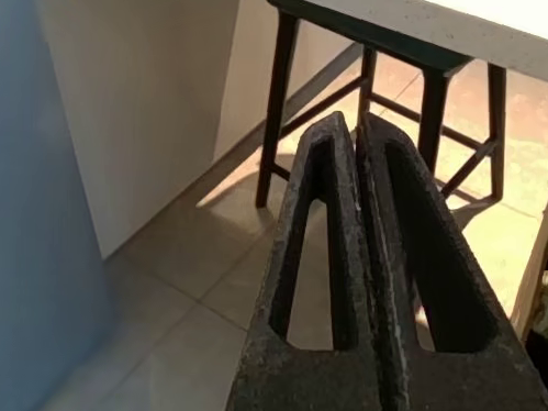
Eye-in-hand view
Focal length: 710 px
Q1. Report the depth value at the point at (101, 4).
A1. Roughly 1.07 meters.

Q2. What is the distance between the camera and the tiled floor at (160, 376)?
A2. Roughly 1.29 meters.

Q3. Please tell me the depth of the point at (155, 389) as seen from the camera.
A3. Roughly 1.28 meters.

